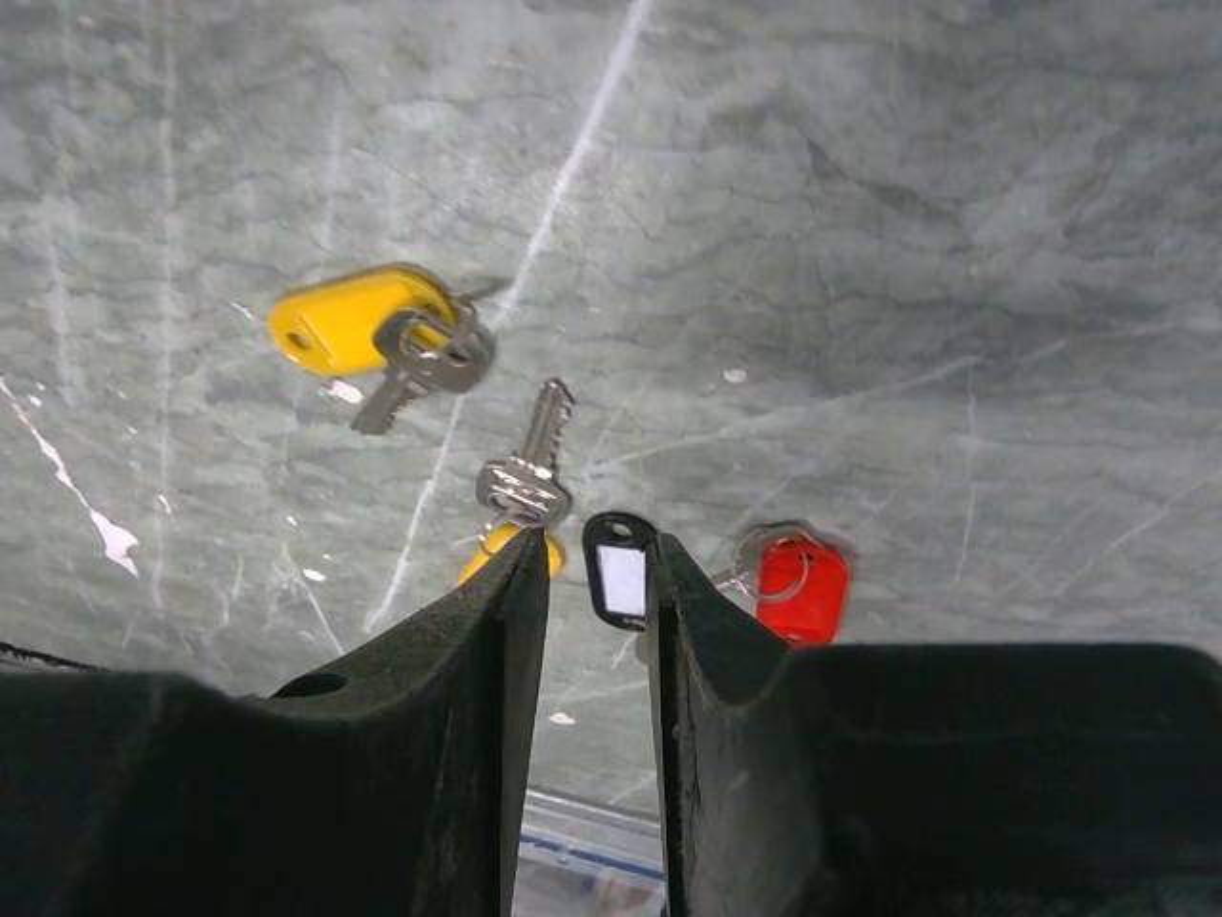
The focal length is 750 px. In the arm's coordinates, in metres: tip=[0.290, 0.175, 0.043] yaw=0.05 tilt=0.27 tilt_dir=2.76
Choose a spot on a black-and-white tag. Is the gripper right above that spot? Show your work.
Black-and-white tag: at (617, 570)
Going straight down, the gripper lands at: (649, 424)
Gap right in the image ≈ -0.007 m
Gap up in the image ≈ -0.052 m
Image right, in the arm's axes = (cos(yaw), sin(yaw)) = (cos(0.05), sin(0.05)) = (0.999, 0.050)
Image up, in the arm's axes = (-sin(yaw), cos(yaw)) = (-0.050, 0.999)
Move = gap right × image right + gap up × image up = -0.007 × (0.999, 0.050) + (-0.052) × (-0.050, 0.999) = (-0.004, -0.052) m
Goal = tip + move = (0.290, 0.175) + (-0.004, -0.052) = (0.286, 0.123) m
Length of the move = √((-0.004)² + (-0.052)²) = 0.052 m
Lined up (within 0.02 m)? 0.052 ≥ 0.02, so no
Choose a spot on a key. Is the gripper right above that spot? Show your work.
Key: at (455, 360)
Going straight down, the gripper lands at: (649, 424)
Gap right in the image ≈ -0.044 m
Gap up in the image ≈ 0.012 m
Image right, in the arm's axes = (cos(yaw), sin(yaw)) = (cos(0.05), sin(0.05)) = (0.999, 0.050)
Image up, in the arm's axes = (-sin(yaw), cos(yaw)) = (-0.050, 0.999)
Move = gap right × image right + gap up × image up = -0.044 × (0.999, 0.050) + 0.012 × (-0.050, 0.999) = (-0.045, 0.010) m
Goal = tip + move = (0.290, 0.175) + (-0.045, 0.010) = (0.245, 0.185) m
Length of the move = √((-0.045)² + 0.010²) = 0.046 m
Lined up (within 0.02 m)? 0.046 ≥ 0.02, so no
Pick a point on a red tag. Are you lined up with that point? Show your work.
Red tag: at (799, 589)
Going straight down, the gripper lands at: (649, 424)
Gap right in the image ≈ 0.042 m
Gap up in the image ≈ -0.043 m
Image right, in the arm's axes = (cos(yaw), sin(yaw)) = (cos(0.05), sin(0.05)) = (0.999, 0.050)
Image up, in the arm's axes = (-sin(yaw), cos(yaw)) = (-0.050, 0.999)
Move = gap right × image right + gap up × image up = 0.042 × (0.999, 0.050) + (-0.043) × (-0.050, 0.999) = (0.044, -0.041) m
Goal = tip + move = (0.290, 0.175) + (0.044, -0.041) = (0.334, 0.134) m
Length of the move = √(0.044² + (-0.041)²) = 0.060 m
Lined up (within 0.02 m)? 0.060 ≥ 0.02, so no
